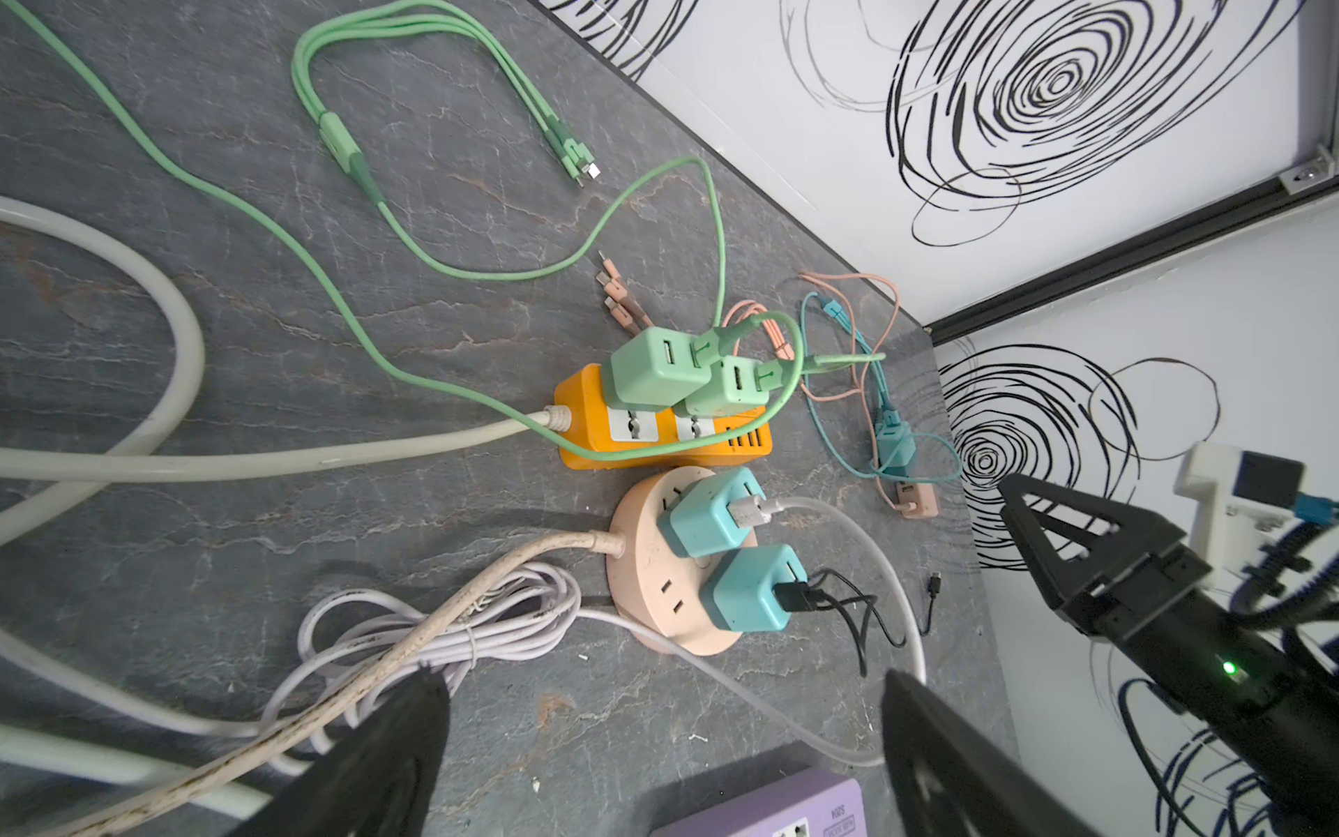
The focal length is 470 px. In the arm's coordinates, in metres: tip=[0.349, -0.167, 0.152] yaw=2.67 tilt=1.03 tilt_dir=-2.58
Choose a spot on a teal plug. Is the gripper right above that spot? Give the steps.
Teal plug: at (741, 602)
Going straight down, the gripper lands at: (432, 655)
Offset right in the picture ≈ 0.128 m
Offset up in the picture ≈ 0.019 m
Picture right, in the arm's axes = (cos(yaw), sin(yaw)) = (cos(2.67), sin(2.67)) = (-0.891, 0.454)
Picture up, in the arm's axes = (-sin(yaw), cos(yaw)) = (-0.454, -0.891)
Move = offset right · picture right + offset up · picture up = 0.128 · (-0.891, 0.454) + 0.019 · (-0.454, -0.891) = (-0.123, 0.041) m
New position = tip + move = (0.349, -0.167) + (-0.123, 0.041) = (0.226, -0.126) m
Distance to move = √((-0.123)² + 0.041²) = 0.130 m
Lined up (within 0.02 m)? 0.130 ≥ 0.02, so no
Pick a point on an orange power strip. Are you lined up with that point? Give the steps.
Orange power strip: at (607, 431)
Going straight down, the gripper lands at: (432, 655)
Offset right in the picture ≈ 0.061 m
Offset up in the picture ≈ 0.100 m
Picture right, in the arm's axes = (cos(yaw), sin(yaw)) = (cos(2.67), sin(2.67)) = (-0.891, 0.454)
Picture up, in the arm's axes = (-sin(yaw), cos(yaw)) = (-0.454, -0.891)
Move = offset right · picture right + offset up · picture up = 0.061 · (-0.891, 0.454) + 0.100 · (-0.454, -0.891) = (-0.100, -0.061) m
New position = tip + move = (0.349, -0.167) + (-0.100, -0.061) = (0.249, -0.228) m
Distance to move = √((-0.100)² + (-0.061)²) = 0.117 m
Lined up (within 0.02 m)? 0.117 ≥ 0.02, so no
